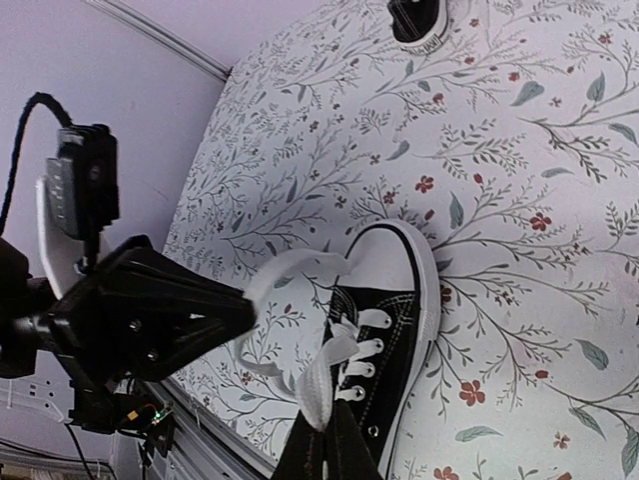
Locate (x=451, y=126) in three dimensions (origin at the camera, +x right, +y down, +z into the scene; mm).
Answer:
(115, -98, 274)

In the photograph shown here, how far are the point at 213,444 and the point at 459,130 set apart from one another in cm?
43.6

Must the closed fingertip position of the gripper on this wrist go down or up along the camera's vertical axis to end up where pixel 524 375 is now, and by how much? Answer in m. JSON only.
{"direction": "down", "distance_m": 0.033}

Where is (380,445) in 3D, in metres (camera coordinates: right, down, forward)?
(0.039, 0.136, 0.193)

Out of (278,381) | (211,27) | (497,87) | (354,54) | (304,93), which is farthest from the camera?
(211,27)

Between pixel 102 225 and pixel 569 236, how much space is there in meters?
0.275

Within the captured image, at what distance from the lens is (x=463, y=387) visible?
199 mm

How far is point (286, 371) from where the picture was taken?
1.024 ft

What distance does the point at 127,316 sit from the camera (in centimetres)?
15.0

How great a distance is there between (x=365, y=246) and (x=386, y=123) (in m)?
0.157

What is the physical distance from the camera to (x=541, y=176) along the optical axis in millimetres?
206

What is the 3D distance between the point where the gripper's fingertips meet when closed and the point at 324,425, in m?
0.018

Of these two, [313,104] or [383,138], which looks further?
[313,104]

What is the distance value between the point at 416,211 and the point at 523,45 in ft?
0.627

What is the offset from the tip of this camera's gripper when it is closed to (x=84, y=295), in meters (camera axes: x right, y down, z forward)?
(-0.122, -0.023, 0.050)

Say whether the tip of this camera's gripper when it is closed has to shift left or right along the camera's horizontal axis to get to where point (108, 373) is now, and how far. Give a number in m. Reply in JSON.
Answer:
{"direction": "left", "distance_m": 0.117}

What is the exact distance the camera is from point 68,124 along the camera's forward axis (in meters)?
0.154

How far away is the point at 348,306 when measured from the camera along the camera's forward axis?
0.226 meters

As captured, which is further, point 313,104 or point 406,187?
point 313,104

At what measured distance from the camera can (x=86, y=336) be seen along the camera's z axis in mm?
133

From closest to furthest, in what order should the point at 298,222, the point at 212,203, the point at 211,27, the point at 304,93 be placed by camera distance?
the point at 298,222
the point at 304,93
the point at 212,203
the point at 211,27

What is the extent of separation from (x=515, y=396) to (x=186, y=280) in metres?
0.207

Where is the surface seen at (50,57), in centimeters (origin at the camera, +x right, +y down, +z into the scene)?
(-58.9, -39.2, 50.5)

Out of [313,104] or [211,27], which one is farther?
[211,27]

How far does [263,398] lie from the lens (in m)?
0.321

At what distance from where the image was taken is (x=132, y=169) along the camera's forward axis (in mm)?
672

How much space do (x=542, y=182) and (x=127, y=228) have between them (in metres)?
0.747
